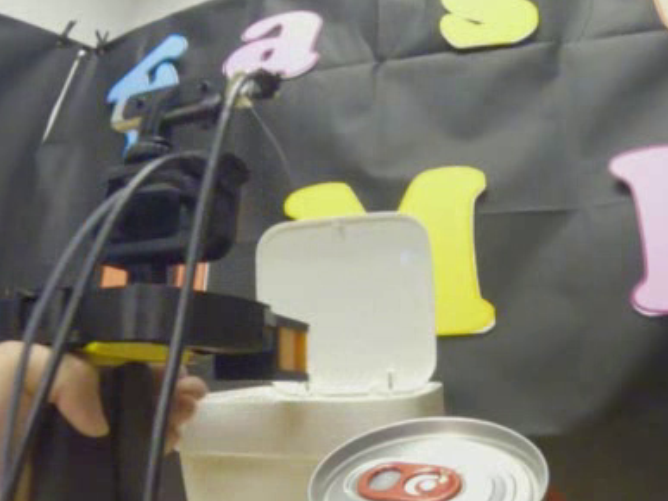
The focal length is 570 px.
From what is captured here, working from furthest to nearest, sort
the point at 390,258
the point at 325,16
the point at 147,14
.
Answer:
the point at 147,14 → the point at 325,16 → the point at 390,258

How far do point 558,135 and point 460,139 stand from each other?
0.16 m

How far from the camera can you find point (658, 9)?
2.637 feet

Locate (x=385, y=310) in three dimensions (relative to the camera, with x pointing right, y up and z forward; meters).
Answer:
(0.050, -0.066, 0.540)

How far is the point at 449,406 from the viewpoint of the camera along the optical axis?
76.4 cm

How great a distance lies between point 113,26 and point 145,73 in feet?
1.56

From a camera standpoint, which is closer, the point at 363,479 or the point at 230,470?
the point at 363,479

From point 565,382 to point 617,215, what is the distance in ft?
0.95

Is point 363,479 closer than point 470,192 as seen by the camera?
Yes

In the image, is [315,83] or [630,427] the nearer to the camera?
[630,427]

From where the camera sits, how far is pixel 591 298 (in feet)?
2.35

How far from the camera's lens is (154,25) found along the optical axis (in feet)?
4.53

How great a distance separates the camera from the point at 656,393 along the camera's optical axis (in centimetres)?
63.8

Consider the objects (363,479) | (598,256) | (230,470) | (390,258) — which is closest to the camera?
(363,479)

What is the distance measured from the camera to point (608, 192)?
755mm

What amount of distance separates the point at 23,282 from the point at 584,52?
49.58 inches

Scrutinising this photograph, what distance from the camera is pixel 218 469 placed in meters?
0.37

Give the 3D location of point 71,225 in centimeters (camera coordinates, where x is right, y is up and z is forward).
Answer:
(-60.2, 9.3, 116.5)

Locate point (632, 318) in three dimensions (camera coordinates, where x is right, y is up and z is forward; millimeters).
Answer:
(408, -96, 681)

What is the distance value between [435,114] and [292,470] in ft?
2.48

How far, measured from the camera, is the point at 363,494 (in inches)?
4.18

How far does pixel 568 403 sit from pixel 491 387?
0.378 feet

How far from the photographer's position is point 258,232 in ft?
3.25
